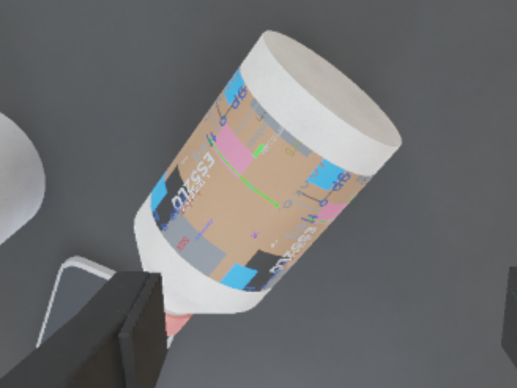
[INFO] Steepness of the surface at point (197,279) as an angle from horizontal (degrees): 3
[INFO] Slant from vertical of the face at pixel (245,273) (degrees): 63
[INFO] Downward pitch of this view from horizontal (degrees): 65
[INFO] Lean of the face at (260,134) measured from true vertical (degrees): 67
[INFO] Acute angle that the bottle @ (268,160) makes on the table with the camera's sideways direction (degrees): 55
